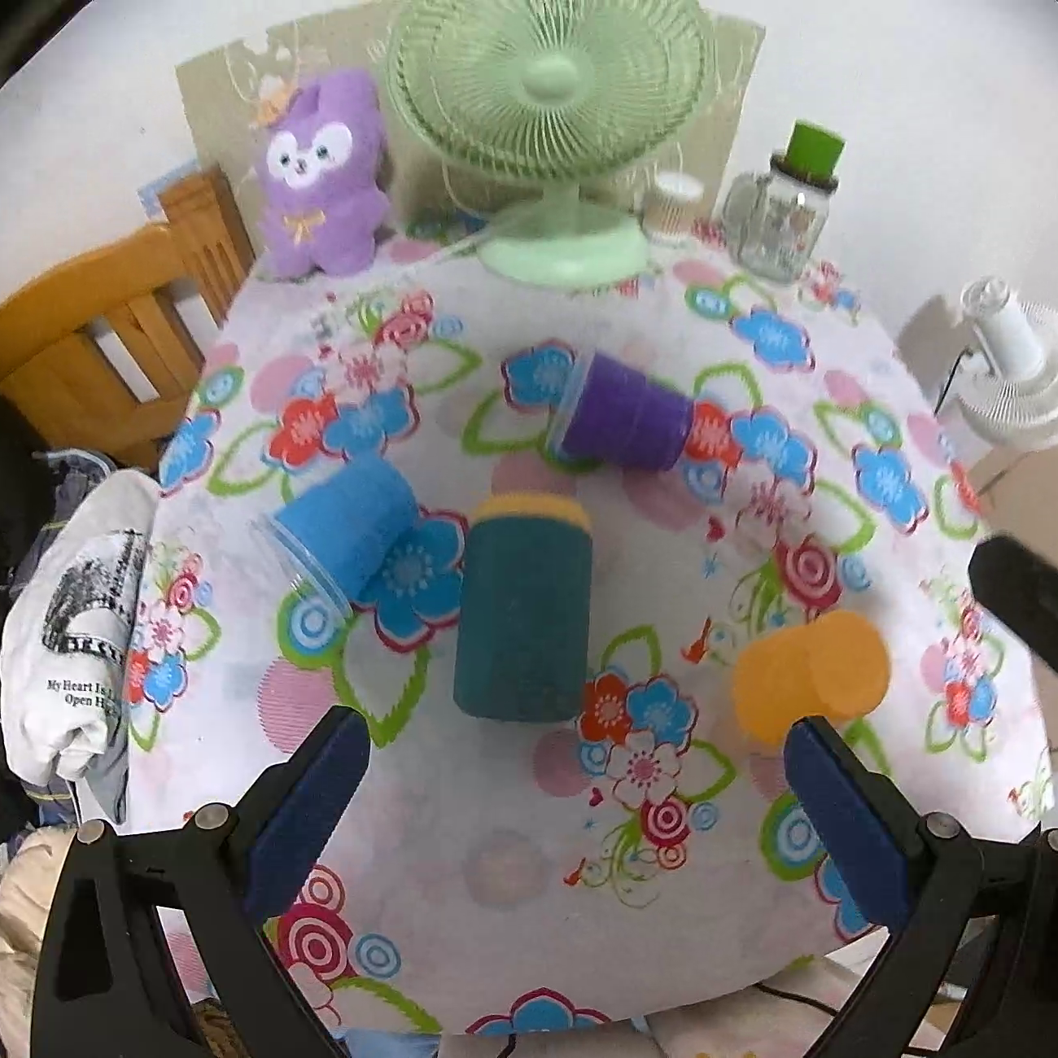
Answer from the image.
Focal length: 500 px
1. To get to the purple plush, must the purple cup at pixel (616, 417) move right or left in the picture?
left
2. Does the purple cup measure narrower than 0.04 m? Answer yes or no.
No.
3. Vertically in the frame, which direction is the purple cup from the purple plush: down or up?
down
